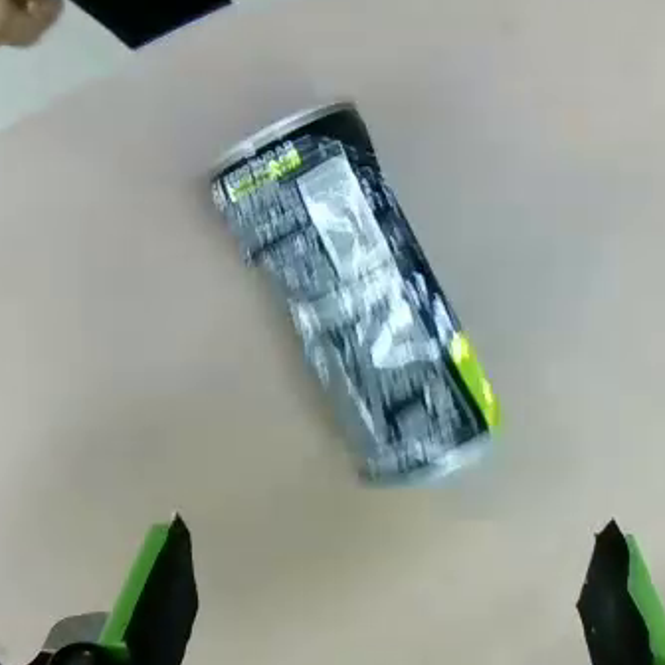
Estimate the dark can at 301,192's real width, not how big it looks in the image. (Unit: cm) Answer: 4.2cm
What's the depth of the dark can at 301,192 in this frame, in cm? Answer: 19.6cm
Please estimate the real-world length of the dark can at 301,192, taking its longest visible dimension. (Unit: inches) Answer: 4.4in
